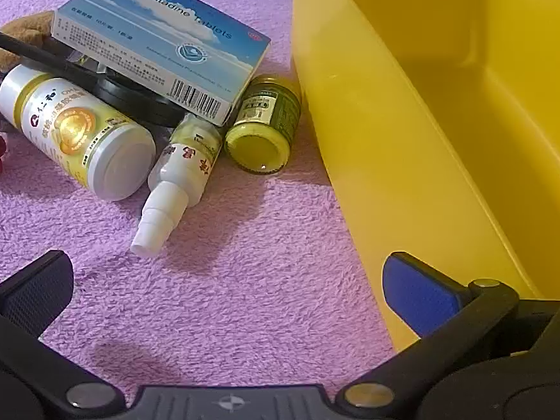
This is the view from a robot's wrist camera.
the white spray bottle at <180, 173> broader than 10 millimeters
Yes
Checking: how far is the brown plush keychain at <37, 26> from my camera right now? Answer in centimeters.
32.9
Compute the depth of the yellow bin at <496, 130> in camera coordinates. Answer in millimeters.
324
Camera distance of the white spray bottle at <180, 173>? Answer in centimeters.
24.3
